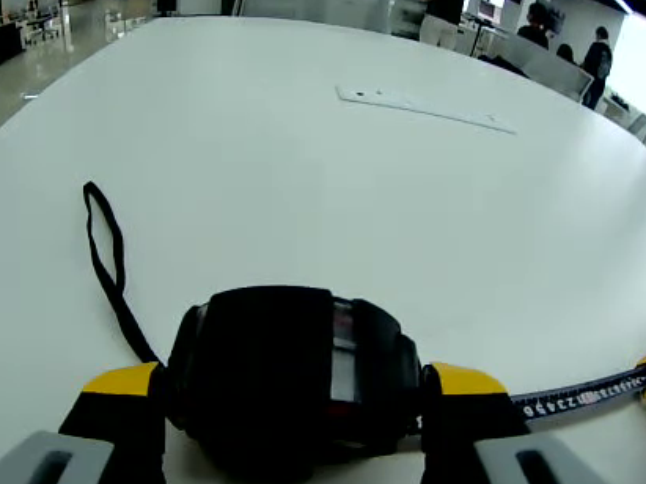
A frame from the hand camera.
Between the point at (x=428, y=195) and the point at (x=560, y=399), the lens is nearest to the point at (x=560, y=399).
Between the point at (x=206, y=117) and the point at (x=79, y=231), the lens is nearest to the point at (x=79, y=231).
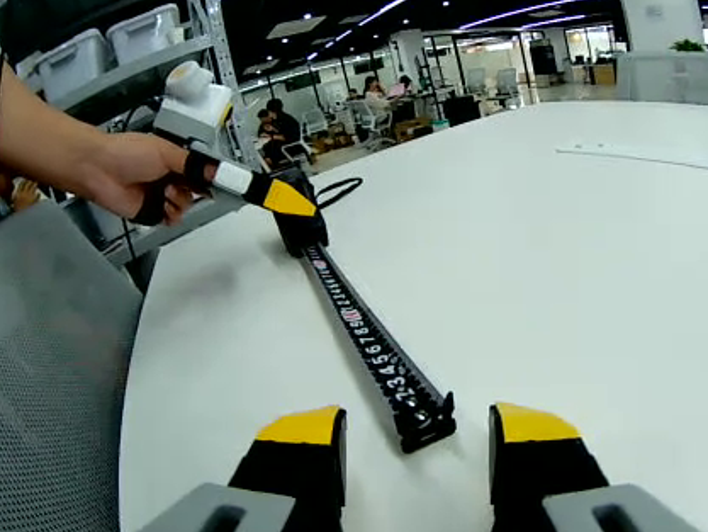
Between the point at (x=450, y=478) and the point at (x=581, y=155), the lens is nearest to the point at (x=450, y=478).
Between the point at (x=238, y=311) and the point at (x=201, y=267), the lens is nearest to the point at (x=238, y=311).
